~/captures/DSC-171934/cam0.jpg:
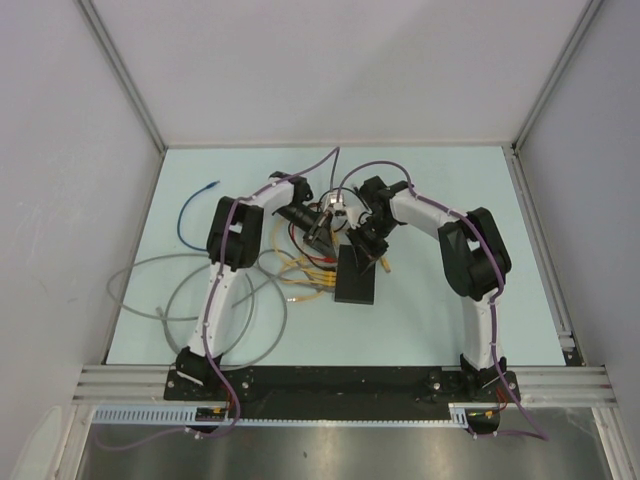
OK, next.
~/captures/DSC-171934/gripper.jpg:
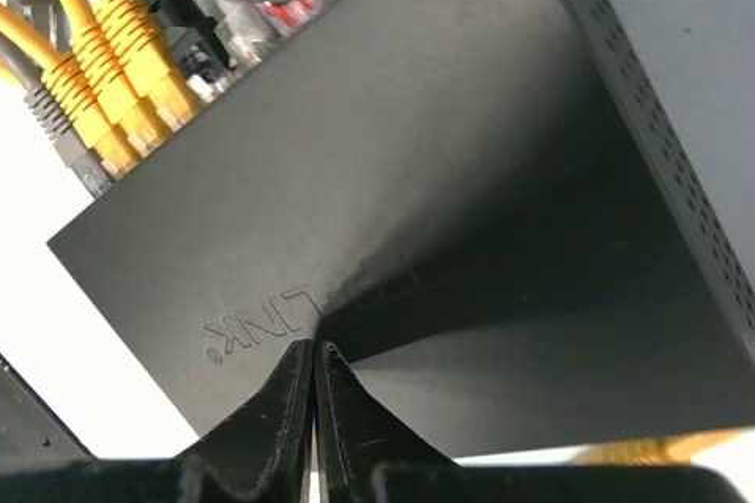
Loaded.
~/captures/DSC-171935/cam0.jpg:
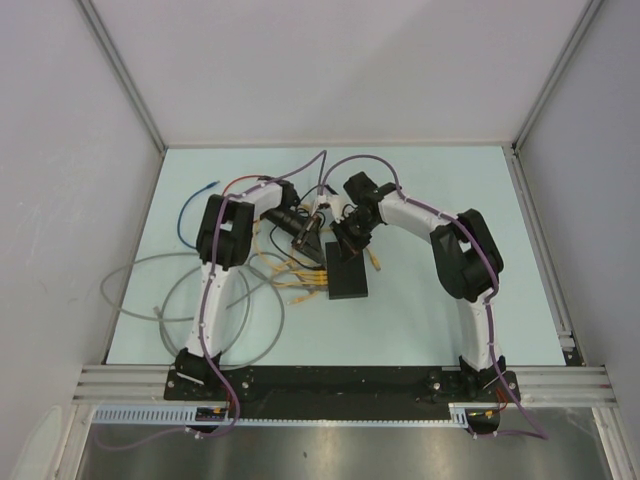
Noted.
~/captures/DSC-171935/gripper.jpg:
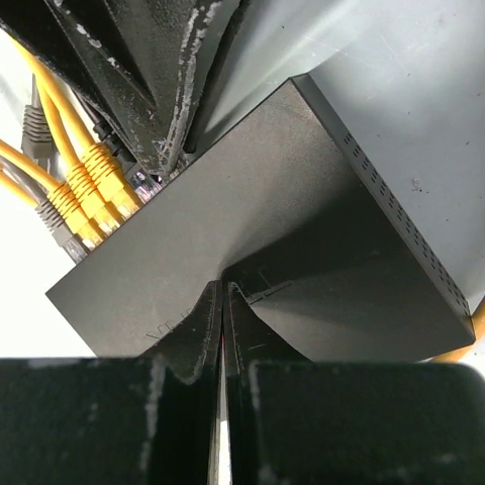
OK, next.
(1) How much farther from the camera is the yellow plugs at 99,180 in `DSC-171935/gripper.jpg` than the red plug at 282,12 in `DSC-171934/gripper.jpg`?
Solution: 2.0 in
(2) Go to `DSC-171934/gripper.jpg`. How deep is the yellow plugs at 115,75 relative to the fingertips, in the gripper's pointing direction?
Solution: about 2.0 in
